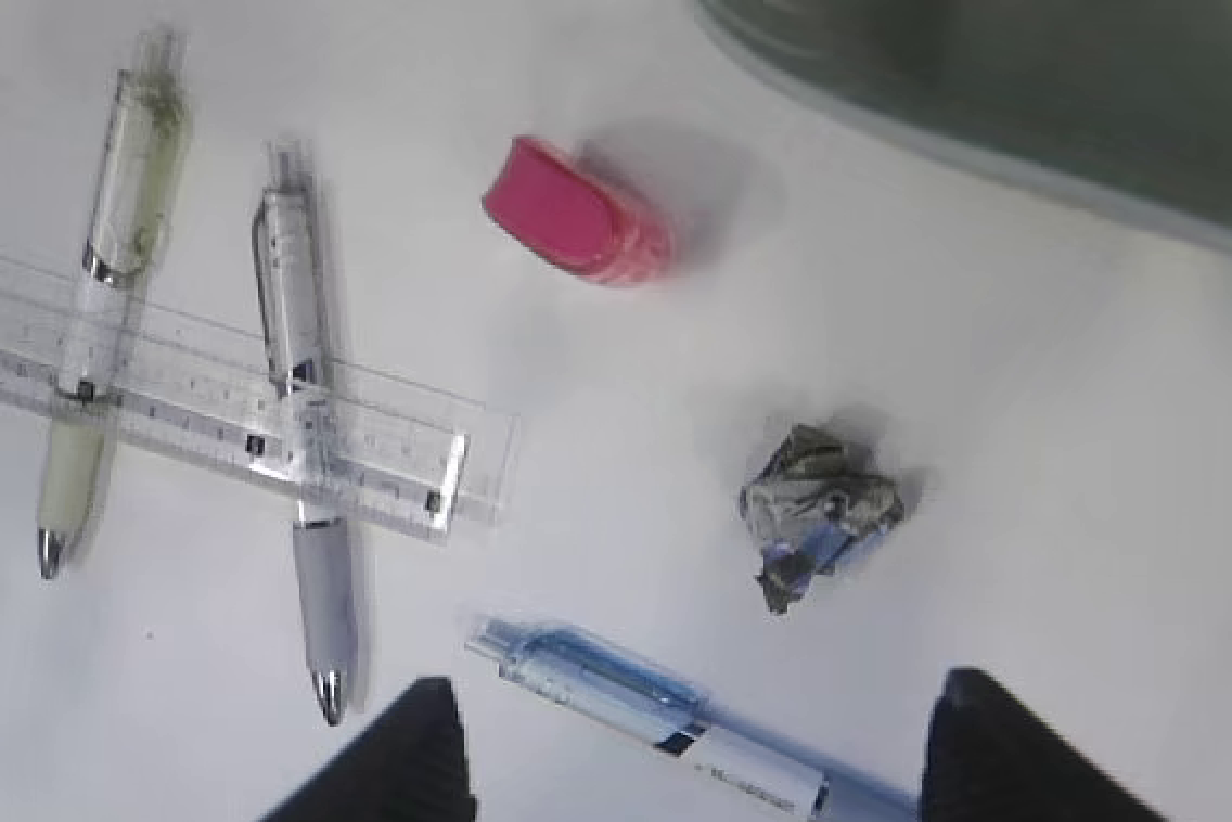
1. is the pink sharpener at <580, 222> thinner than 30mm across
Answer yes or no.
Yes
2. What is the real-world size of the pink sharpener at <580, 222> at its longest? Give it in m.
0.041m
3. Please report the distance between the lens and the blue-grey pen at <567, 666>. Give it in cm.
26.1cm
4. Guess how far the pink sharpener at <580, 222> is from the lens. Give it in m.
0.215m
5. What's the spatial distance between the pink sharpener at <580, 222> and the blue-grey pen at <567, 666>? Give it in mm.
109mm
